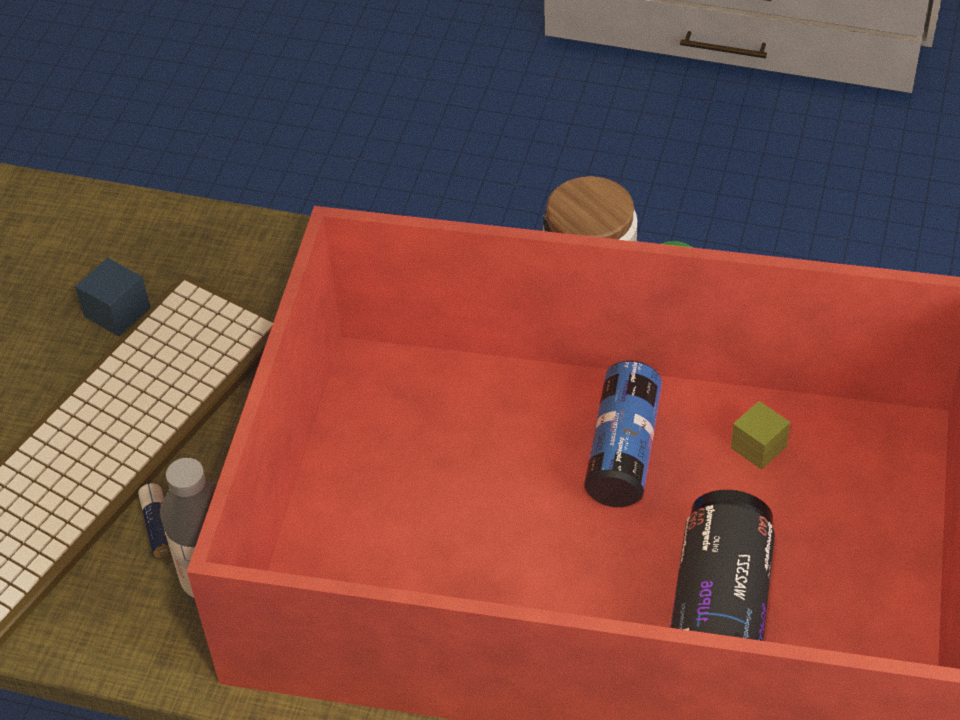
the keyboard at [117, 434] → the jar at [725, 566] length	0.58 m
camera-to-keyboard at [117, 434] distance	1.71 m
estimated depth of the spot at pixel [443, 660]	1.45 m
